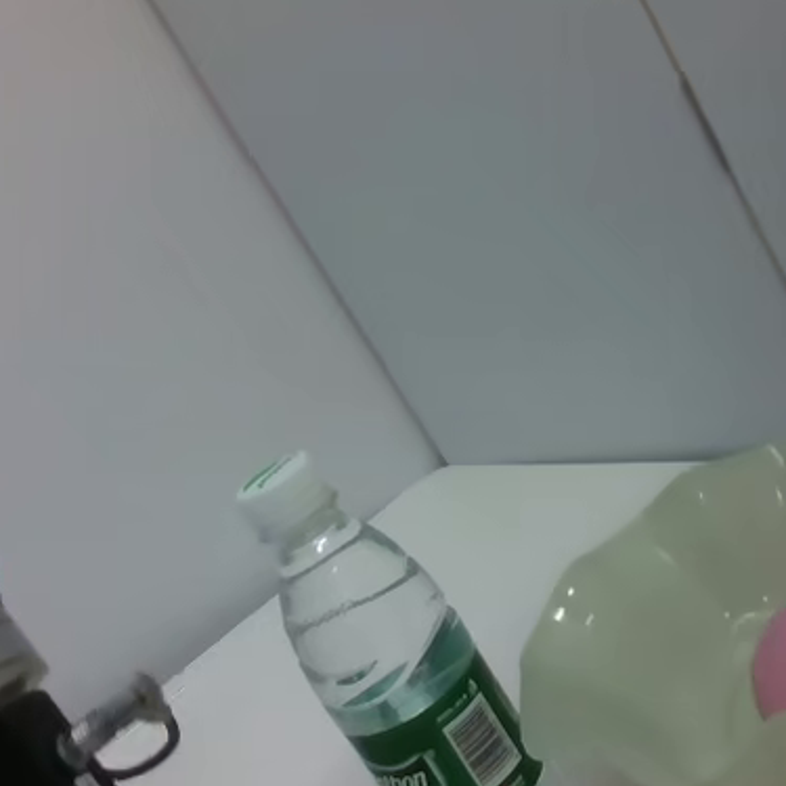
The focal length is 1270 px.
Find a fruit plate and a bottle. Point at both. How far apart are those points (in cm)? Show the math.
Fruit plate: pixel (657, 652), depth ≈ 52.5 cm
Bottle: pixel (405, 692), depth ≈ 44.9 cm
Gap across the image ≈ 10.4 cm
Depth gap = 52.5 - 44.9 = 7.6 cm
Straight-line distance = √(gap across the image² + depth gap²) = √(10.4² + 7.6²) = 12.9 cm
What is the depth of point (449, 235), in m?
0.788
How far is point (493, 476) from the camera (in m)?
0.907
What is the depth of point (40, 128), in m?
0.861
